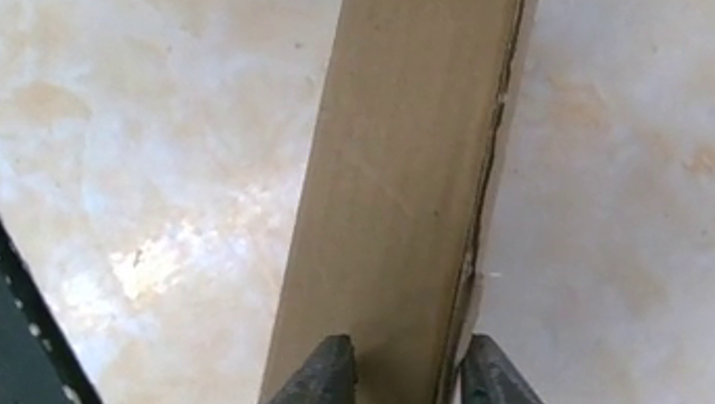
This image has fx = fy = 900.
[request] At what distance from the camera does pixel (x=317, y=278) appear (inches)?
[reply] 6.0 in.
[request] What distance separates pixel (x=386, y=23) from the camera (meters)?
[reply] 0.155 m.
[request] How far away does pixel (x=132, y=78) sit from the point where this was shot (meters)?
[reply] 0.292 m.
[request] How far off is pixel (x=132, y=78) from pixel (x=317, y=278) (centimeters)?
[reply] 16.1 cm.
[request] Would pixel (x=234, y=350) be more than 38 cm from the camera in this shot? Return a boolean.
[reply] False
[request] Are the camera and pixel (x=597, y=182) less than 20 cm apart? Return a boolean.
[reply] False
